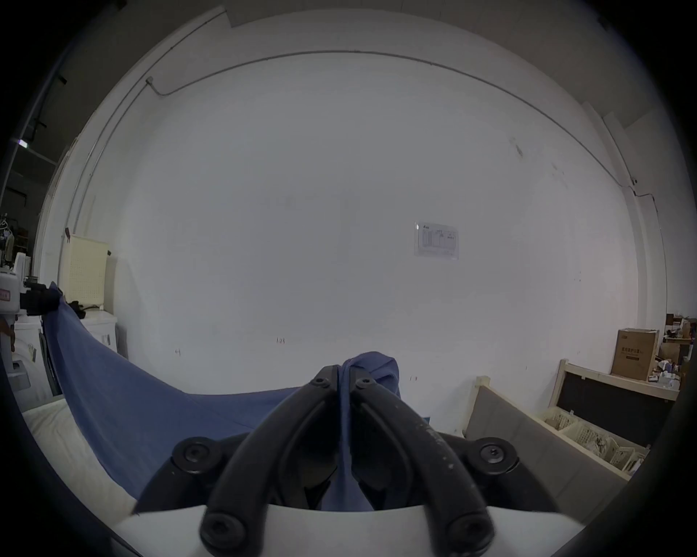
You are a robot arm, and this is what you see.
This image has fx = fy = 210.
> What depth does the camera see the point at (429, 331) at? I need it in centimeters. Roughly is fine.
Its depth is about 87 cm.
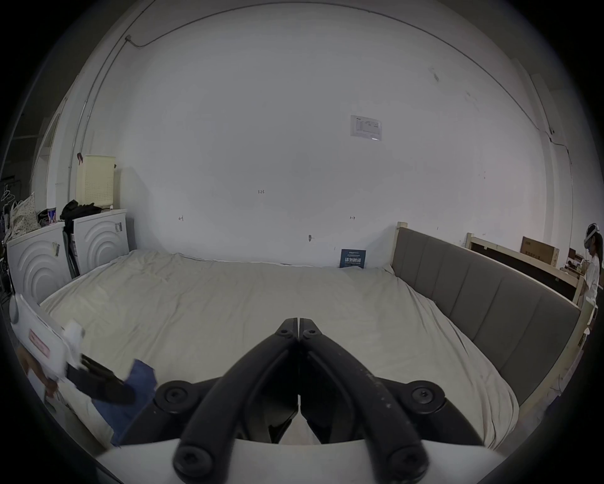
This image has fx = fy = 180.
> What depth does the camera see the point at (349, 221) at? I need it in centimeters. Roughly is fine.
Its depth is about 117 cm.
